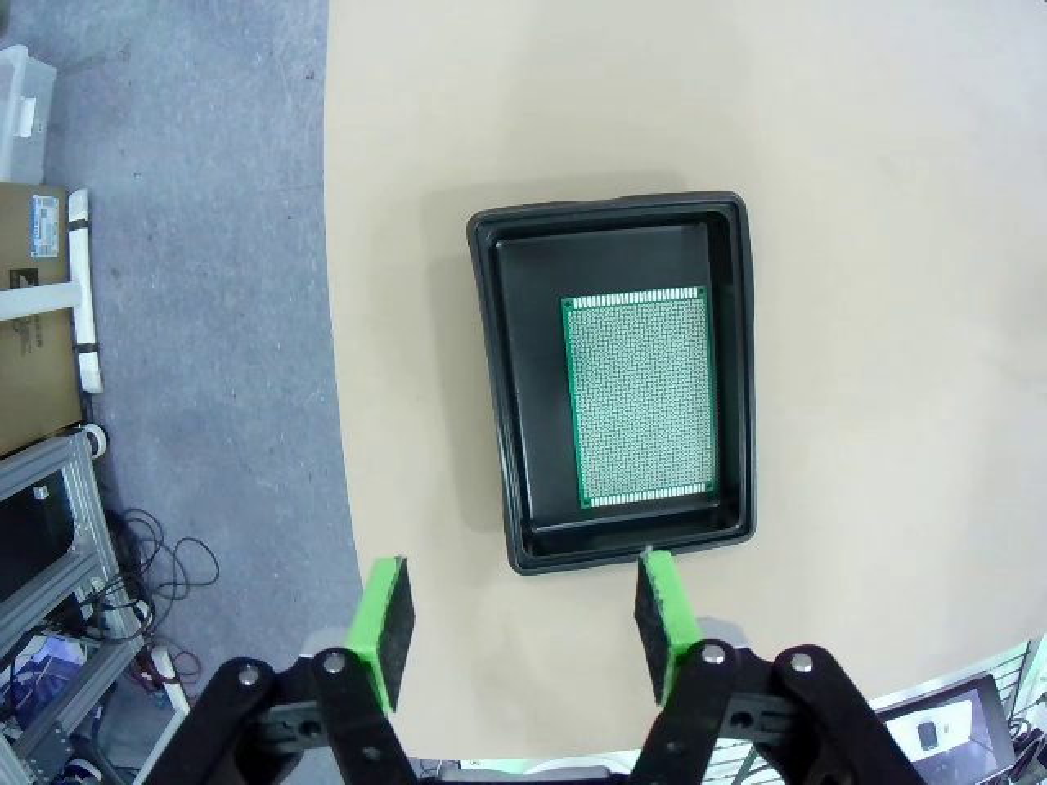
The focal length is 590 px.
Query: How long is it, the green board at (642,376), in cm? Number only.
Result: 11.9
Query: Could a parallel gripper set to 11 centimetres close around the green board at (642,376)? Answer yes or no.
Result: Yes
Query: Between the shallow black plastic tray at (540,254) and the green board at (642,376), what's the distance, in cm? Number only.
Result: 8.5
